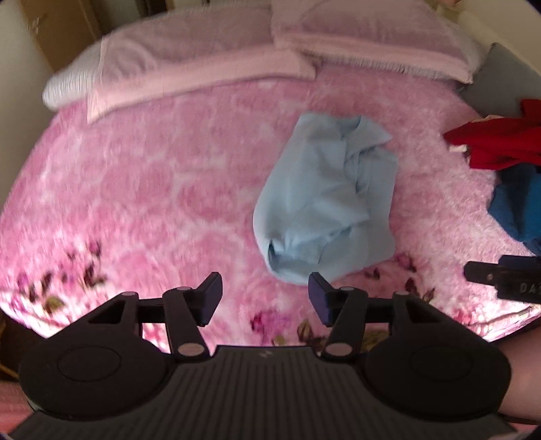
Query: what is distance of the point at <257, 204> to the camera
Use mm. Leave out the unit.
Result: 468
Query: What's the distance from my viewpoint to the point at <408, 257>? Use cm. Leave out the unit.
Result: 41.3
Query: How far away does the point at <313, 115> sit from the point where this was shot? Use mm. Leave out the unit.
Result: 587
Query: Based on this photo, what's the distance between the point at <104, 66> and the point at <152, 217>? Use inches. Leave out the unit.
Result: 23.3
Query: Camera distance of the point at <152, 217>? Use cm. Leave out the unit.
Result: 48.0
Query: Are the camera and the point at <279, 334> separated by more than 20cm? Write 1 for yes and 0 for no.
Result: 1
